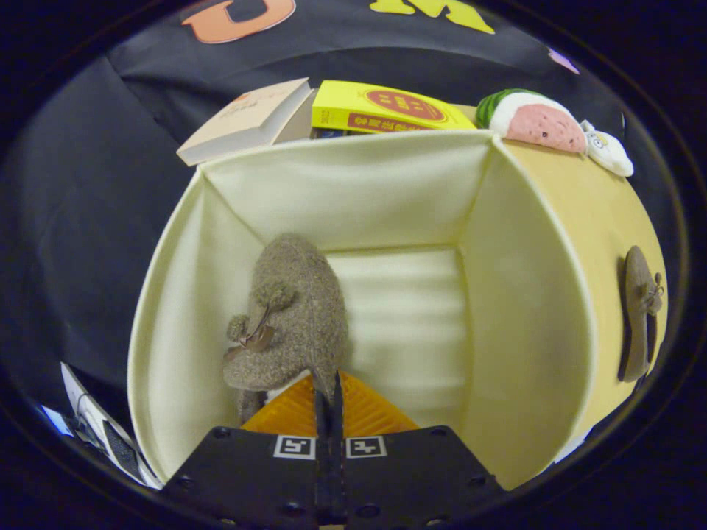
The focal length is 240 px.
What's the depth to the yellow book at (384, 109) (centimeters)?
Approximately 25.7 centimeters
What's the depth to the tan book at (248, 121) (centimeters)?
Approximately 24.5 centimeters
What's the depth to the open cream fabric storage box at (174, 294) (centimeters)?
Approximately 9.7 centimeters
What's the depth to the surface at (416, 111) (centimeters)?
Approximately 27.4 centimeters
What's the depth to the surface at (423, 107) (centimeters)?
Approximately 28.9 centimeters
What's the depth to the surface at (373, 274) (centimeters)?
Approximately 22.4 centimeters
